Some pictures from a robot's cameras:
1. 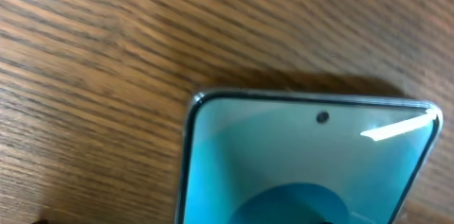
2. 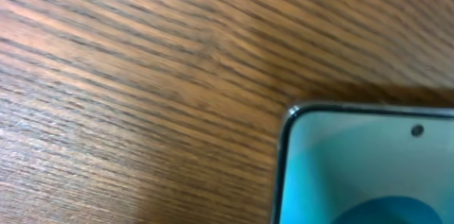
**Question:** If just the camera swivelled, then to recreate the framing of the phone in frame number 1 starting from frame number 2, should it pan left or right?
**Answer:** Right.

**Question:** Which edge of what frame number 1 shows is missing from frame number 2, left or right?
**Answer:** Right.

